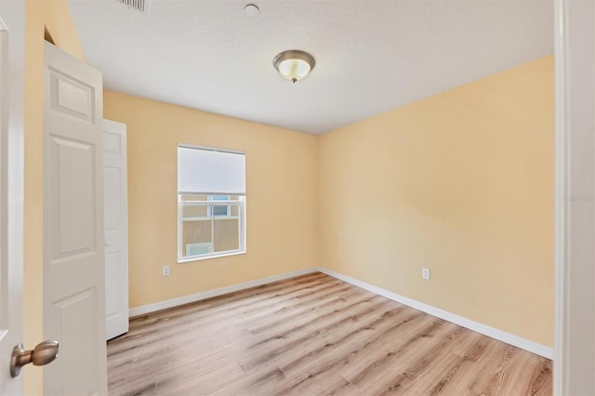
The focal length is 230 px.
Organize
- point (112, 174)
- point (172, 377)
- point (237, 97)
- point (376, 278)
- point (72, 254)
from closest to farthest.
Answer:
point (72, 254) < point (172, 377) < point (112, 174) < point (237, 97) < point (376, 278)

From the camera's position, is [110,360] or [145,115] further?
[145,115]

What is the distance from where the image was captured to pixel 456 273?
2.49 m

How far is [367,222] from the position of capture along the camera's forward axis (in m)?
3.46

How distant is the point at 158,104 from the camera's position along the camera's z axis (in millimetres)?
2863

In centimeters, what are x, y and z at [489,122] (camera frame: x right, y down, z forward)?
(186, -73, 225)

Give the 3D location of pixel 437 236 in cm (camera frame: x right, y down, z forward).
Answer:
(159, 44, 265)

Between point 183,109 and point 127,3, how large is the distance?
1672mm

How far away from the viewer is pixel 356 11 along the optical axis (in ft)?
5.01

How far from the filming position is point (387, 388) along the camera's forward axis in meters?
1.65

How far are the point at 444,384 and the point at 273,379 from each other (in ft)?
4.07

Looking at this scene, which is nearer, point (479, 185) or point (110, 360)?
point (110, 360)

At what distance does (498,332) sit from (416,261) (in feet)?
3.04

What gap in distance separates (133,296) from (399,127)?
3.81 meters

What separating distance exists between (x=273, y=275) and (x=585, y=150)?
146 inches

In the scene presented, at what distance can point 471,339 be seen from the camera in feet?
7.19

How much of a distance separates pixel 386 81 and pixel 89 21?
2.47m

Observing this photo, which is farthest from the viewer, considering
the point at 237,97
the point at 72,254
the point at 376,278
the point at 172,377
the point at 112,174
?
the point at 376,278

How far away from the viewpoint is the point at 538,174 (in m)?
1.97

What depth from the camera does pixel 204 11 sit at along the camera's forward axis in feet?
5.03

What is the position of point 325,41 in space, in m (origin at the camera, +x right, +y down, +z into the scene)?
(0.22, -1.21, 1.81)

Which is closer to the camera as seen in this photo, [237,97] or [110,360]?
[110,360]

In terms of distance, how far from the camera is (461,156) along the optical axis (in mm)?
2451
